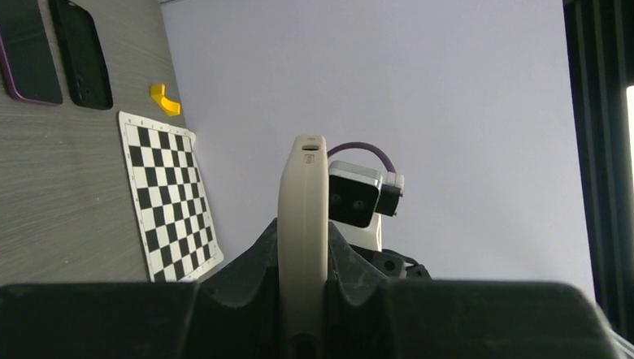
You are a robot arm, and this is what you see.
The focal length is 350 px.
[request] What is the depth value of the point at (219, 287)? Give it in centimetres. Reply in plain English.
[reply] The point at (219, 287) sits 7.4 cm from the camera.
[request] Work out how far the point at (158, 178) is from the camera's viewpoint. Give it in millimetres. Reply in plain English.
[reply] The point at (158, 178) appears at a camera distance of 664 mm.
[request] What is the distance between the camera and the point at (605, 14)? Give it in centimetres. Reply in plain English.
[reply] Along the camera's viewing axis, the point at (605, 14) is 215.3 cm out.
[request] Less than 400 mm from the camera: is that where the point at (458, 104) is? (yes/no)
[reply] No.
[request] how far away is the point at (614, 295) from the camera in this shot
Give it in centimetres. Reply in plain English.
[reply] The point at (614, 295) is at a depth of 252.4 cm.
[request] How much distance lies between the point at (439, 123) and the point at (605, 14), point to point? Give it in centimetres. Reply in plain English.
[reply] Between the point at (439, 123) and the point at (605, 14), the distance is 211.7 cm.
